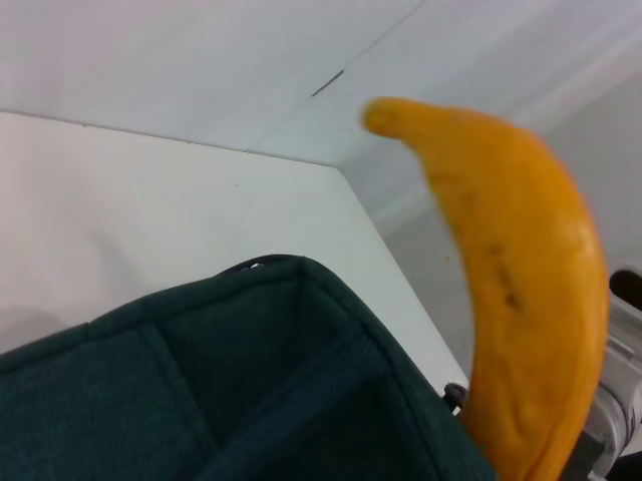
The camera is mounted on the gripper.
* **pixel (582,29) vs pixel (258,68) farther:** pixel (582,29)
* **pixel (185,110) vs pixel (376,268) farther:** pixel (376,268)
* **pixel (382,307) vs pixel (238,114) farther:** pixel (382,307)
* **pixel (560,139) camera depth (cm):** 149
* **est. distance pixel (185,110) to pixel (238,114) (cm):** 7
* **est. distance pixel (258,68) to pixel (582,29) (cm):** 58
